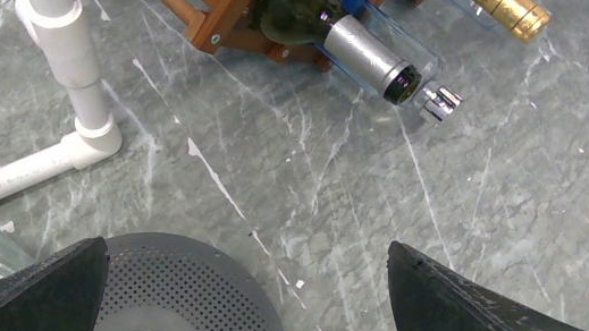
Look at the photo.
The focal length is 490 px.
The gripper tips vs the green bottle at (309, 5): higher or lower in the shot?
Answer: Lower
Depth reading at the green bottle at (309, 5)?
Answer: 13.5 in
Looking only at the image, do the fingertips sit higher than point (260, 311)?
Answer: Yes
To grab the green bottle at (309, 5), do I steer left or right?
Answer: Right
